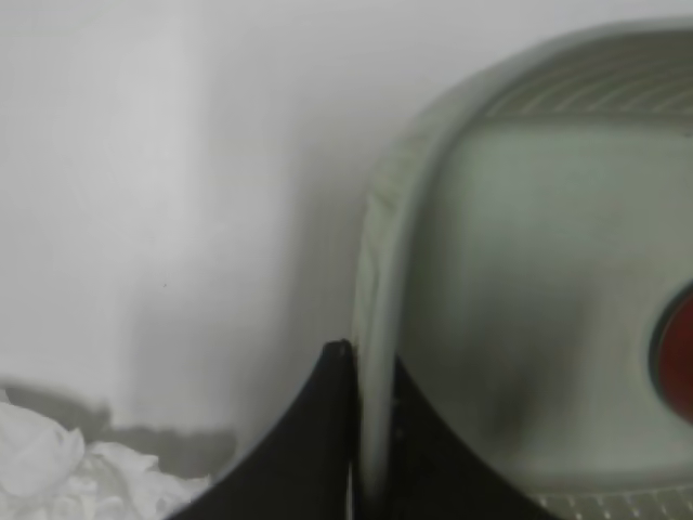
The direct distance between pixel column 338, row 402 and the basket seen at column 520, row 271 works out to 9.5 centimeters.
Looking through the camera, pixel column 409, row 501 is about 6.4 centimeters away.
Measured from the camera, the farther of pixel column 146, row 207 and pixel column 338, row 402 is pixel column 146, row 207.
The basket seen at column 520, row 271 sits 16.5 centimeters from the camera.
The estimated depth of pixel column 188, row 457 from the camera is 17.5 centimeters.
